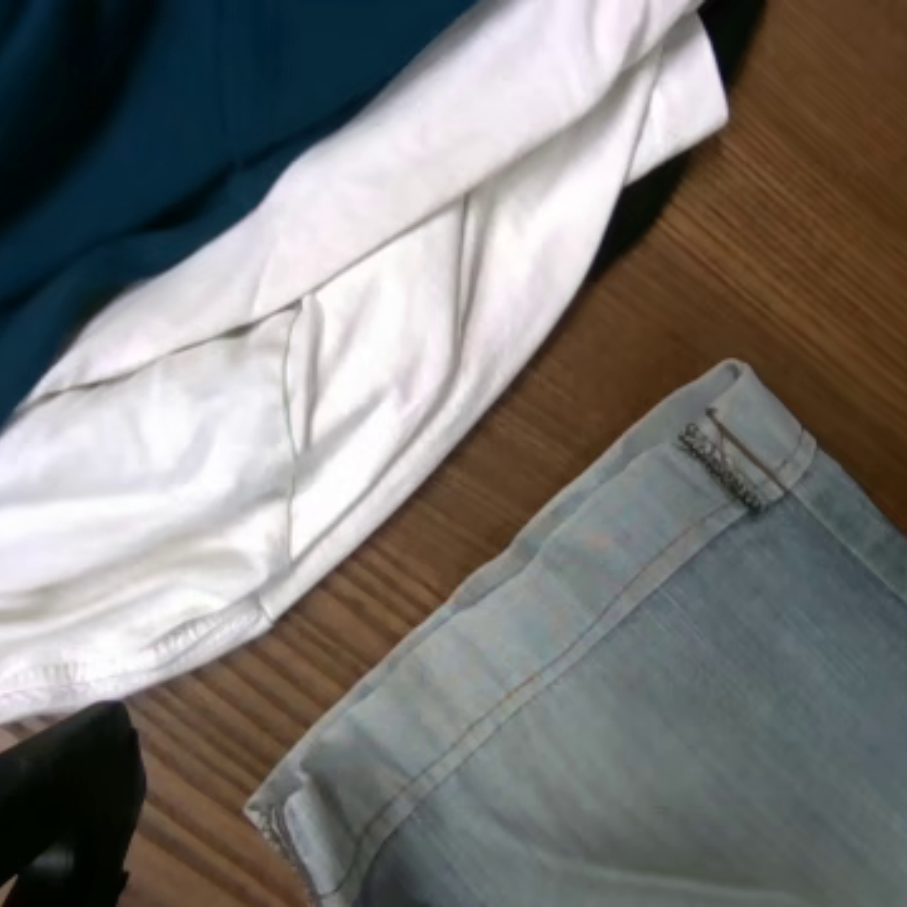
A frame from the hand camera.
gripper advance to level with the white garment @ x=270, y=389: 11.2 cm
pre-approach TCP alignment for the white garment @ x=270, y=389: 6.5 cm to the left, 0.0 cm up
